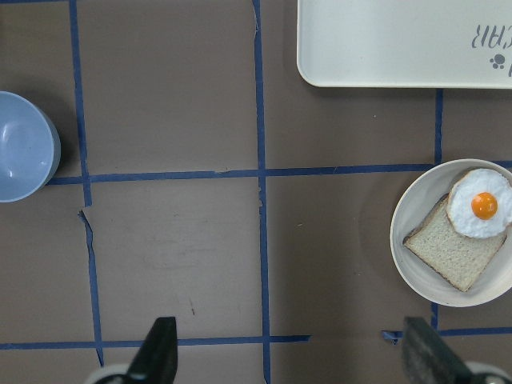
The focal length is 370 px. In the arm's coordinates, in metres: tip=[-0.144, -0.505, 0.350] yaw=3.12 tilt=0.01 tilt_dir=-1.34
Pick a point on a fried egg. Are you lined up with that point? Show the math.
Fried egg: pixel (478, 208)
Where the gripper would land: (267, 210)
Error right in the image ~ 0.273 m
Error up in the image ~ 0.005 m
Image right, in the arm's axes = (cos(yaw), sin(yaw)) = (cos(3.12), sin(3.12)) = (-1.000, 0.022)
Image up, in the arm's axes = (-sin(yaw), cos(yaw)) = (-0.022, -1.000)
Move = error right * image right + error up * image up = 0.273 * (-1.000, 0.022) + 0.005 * (-0.022, -1.000) = (-0.273, 0.001) m
Target = tip + move = (-0.144, -0.505) + (-0.273, 0.001) = (-0.417, -0.504) m
Distance to move = sqrt((-0.273)**2 + 0.001**2) = 0.273 m
Lined up (within 0.02 m)? 0.273 >= 0.02, so no
